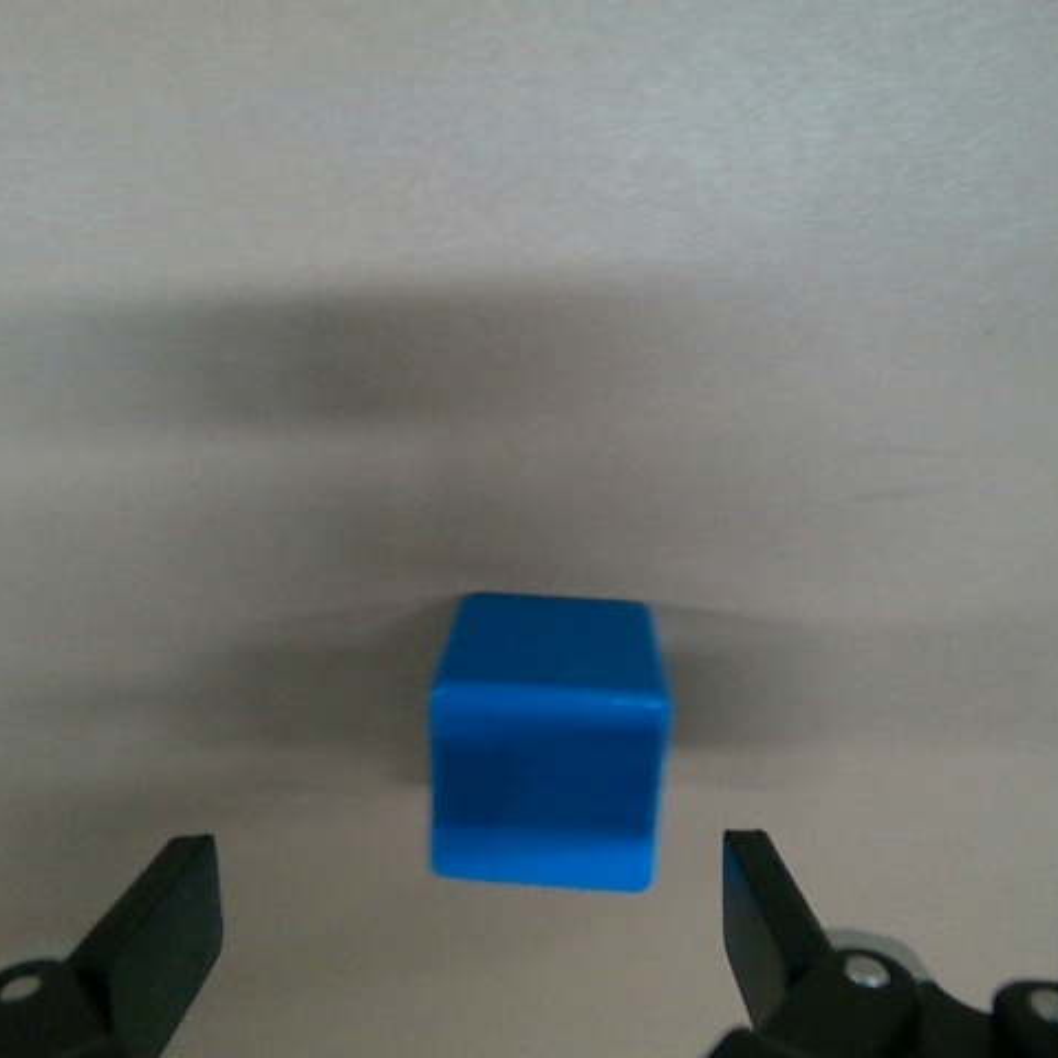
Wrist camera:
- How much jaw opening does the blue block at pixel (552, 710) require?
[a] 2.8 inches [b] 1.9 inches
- b
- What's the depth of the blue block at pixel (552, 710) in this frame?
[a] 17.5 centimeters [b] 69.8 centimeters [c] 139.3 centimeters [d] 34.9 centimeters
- a
